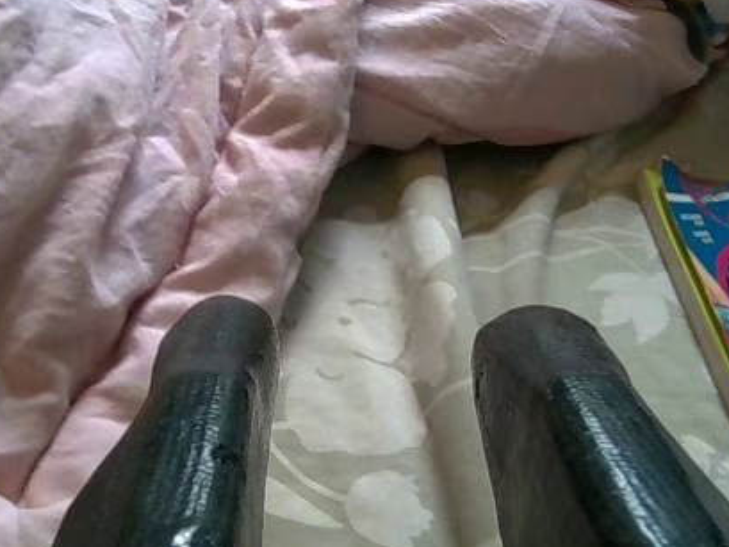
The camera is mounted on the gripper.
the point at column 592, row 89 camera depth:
0.356 m
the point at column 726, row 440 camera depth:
0.279 m
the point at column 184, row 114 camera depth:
0.269 m
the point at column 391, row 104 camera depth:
0.319 m
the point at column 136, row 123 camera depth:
0.248 m
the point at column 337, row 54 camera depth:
0.298 m
